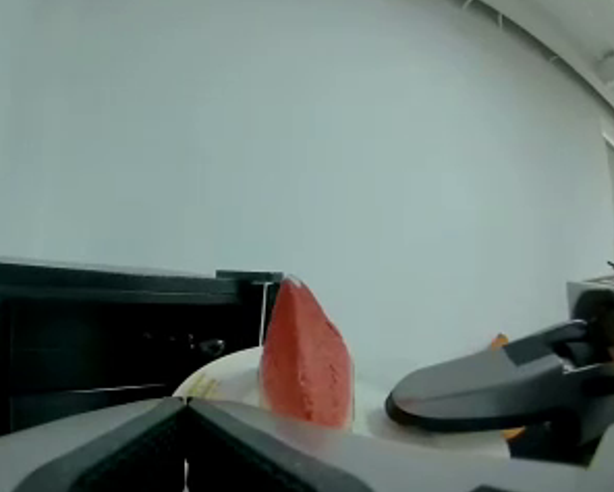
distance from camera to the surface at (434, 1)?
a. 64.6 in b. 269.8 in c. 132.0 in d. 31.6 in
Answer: a. 64.6 in
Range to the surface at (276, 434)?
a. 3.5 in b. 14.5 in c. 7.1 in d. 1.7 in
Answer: a. 3.5 in
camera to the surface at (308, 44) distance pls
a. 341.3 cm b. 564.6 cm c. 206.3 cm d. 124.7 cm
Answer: d. 124.7 cm
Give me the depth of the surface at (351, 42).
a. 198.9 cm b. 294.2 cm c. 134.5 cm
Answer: c. 134.5 cm
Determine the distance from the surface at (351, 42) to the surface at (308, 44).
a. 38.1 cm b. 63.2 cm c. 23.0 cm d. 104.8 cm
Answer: c. 23.0 cm
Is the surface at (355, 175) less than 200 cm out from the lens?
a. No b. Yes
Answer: b. Yes
